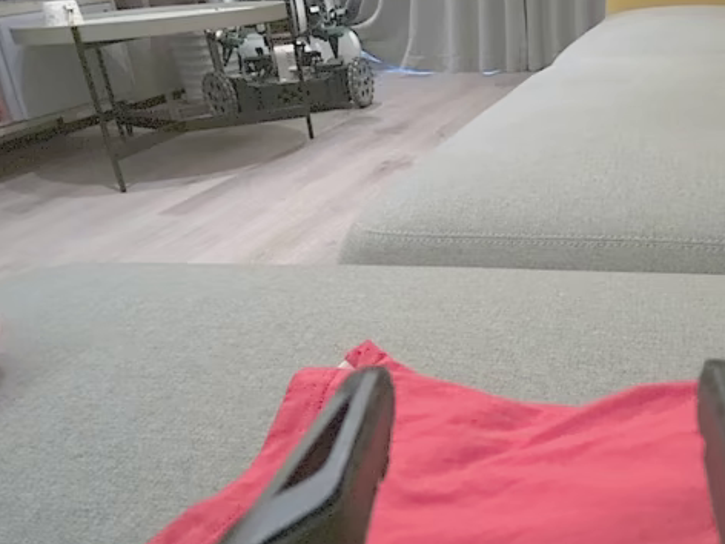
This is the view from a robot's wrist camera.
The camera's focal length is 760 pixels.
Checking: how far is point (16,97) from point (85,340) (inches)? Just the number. 96.2
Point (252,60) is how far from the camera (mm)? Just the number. 3335
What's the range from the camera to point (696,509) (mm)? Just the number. 224
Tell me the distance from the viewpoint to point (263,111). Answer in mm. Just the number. 3050
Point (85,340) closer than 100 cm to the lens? Yes.
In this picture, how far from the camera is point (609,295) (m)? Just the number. 0.464
